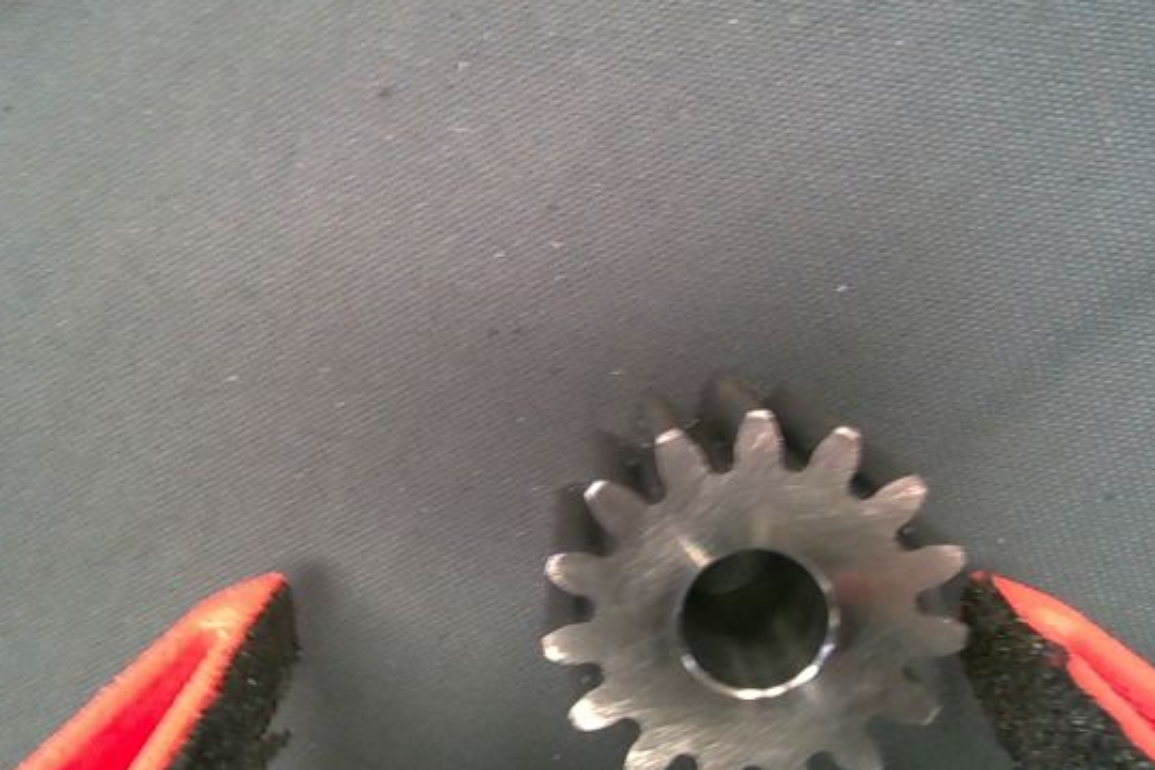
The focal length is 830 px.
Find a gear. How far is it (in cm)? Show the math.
Position in the image: (756, 625)
Edge pixels: (693, 757), (821, 442)
Size in the image = √((821 − 693)² + (757 − 442)²) = 340 px
Actual size ≈ 3.4 cm
Distance from the camera = focal length × actual size / size in the image = 830 × 3.4 / 340 = 8.3 cm
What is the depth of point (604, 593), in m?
0.080
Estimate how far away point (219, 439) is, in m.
0.101
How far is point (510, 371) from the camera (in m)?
0.099
